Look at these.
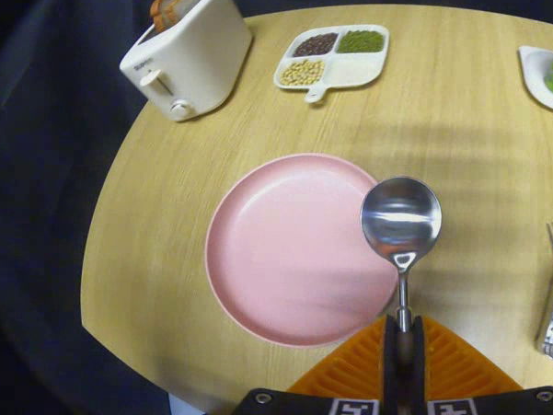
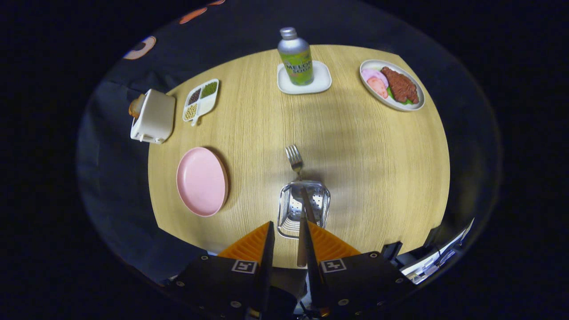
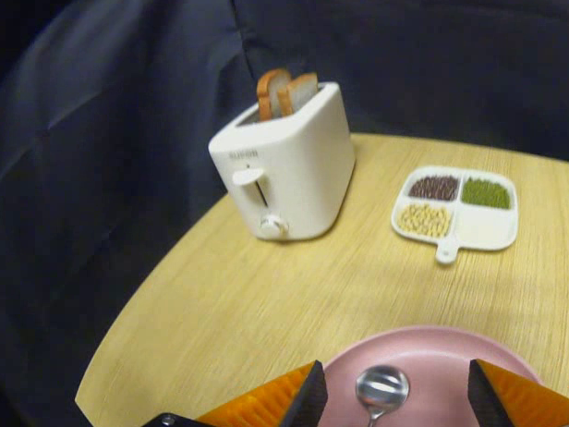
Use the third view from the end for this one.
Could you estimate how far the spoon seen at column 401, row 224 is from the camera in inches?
5.3 in.
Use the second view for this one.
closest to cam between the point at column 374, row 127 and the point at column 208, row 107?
The point at column 374, row 127.
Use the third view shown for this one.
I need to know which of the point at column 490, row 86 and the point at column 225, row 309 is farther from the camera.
The point at column 490, row 86.
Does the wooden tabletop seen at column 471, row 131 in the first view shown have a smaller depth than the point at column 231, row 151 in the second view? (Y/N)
Y.
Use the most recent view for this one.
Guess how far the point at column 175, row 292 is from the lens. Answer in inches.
16.2 in.
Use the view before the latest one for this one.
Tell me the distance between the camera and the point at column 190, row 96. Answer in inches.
15.5 in.
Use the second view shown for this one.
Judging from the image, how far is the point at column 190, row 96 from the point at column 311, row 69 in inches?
17.6 in.
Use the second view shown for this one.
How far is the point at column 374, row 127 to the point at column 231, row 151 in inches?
13.6 in.
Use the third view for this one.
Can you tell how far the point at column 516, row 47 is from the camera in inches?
13.7 in.
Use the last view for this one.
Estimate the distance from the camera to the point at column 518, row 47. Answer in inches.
13.6 in.
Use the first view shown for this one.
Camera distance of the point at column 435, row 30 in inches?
14.0 in.
